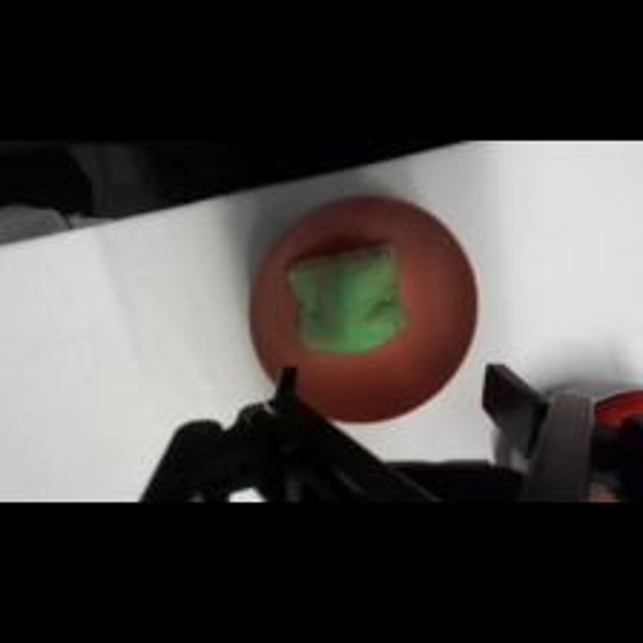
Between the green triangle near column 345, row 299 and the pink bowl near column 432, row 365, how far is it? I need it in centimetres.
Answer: 9.3 centimetres
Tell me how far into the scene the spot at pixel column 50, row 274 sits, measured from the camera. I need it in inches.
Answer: 11.4 inches
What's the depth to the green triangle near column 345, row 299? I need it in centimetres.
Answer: 27.7 centimetres
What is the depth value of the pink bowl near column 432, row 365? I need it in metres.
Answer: 0.293 metres
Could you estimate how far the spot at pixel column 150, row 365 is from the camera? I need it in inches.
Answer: 12.3 inches
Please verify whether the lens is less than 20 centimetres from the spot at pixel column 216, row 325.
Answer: No
